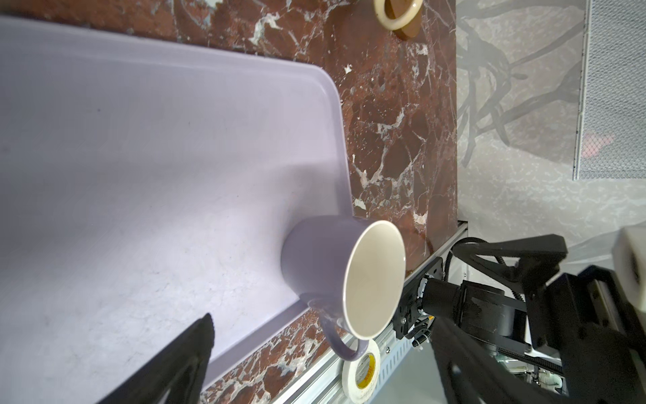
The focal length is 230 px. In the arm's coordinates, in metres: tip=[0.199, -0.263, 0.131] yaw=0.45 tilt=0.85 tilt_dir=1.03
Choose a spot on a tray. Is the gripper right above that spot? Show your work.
Tray: pixel (171, 150)
Where the gripper would land: (215, 265)
Error right in the image ≈ -0.027 m
Error up in the image ≈ 0.081 m
Image right, in the arm's axes = (cos(yaw), sin(yaw)) = (cos(0.45), sin(0.45)) = (0.900, 0.435)
Image up, in the arm's axes = (-sin(yaw), cos(yaw)) = (-0.435, 0.900)
Move = error right × image right + error up × image up = -0.027 × (0.900, 0.435) + 0.081 × (-0.435, 0.900) = (-0.060, 0.061) m
Goal = tip + move = (0.199, -0.263) + (-0.060, 0.061) = (0.139, -0.202) m
Distance to move = √((-0.060)² + 0.061²) = 0.086 m
Lined up (within 0.02 m)? 0.086 ≥ 0.02, so no
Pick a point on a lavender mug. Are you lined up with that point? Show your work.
Lavender mug: pixel (344, 254)
Where the gripper would land: (215, 265)
Error right in the image ≈ 0.058 m
Error up in the image ≈ 0.013 m
Image right, in the arm's axes = (cos(yaw), sin(yaw)) = (cos(0.45), sin(0.45)) = (0.900, 0.435)
Image up, in the arm's axes = (-sin(yaw), cos(yaw)) = (-0.435, 0.900)
Move = error right × image right + error up × image up = 0.058 × (0.900, 0.435) + 0.013 × (-0.435, 0.900) = (0.047, 0.037) m
Goal = tip + move = (0.199, -0.263) + (0.047, 0.037) = (0.246, -0.226) m
Distance to move = √(0.047² + 0.037²) = 0.060 m
Lined up (within 0.02 m)? 0.060 ≥ 0.02, so no
